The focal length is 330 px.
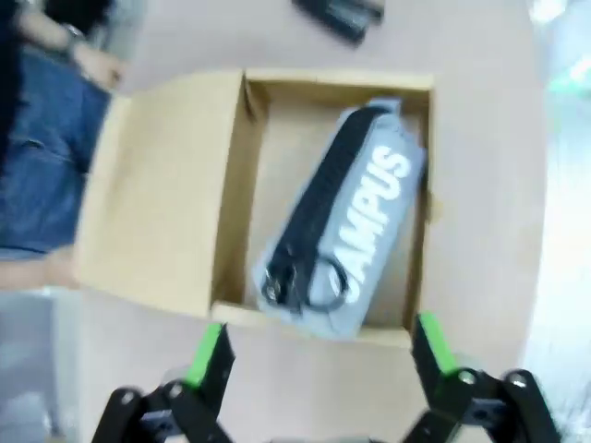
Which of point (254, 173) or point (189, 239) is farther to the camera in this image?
point (254, 173)

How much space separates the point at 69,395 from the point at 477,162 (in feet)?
6.889

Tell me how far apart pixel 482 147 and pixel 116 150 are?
0.434 m

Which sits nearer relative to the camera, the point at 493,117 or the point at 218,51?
the point at 493,117

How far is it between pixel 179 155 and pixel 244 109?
81 mm

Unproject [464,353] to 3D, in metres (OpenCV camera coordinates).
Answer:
(0.189, 0.143, 0.326)

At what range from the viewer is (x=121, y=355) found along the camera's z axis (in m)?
0.392

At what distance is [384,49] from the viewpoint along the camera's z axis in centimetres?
37.2

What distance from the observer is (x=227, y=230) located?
1.064 feet

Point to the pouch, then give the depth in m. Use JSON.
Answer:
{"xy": [355, 222], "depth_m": 0.247}

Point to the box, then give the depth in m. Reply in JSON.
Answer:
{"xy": [158, 185], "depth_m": 0.319}

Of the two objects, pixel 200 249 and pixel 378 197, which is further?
pixel 200 249

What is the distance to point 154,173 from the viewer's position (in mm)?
324

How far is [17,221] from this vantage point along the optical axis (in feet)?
1.328

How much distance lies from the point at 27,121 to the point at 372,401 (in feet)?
2.044

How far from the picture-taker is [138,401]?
0.087 metres

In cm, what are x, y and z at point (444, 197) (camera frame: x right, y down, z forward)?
(16.5, -3.2, 34.7)

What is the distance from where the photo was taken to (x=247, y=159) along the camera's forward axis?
35.3 cm

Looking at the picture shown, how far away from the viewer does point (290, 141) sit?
38.0 cm
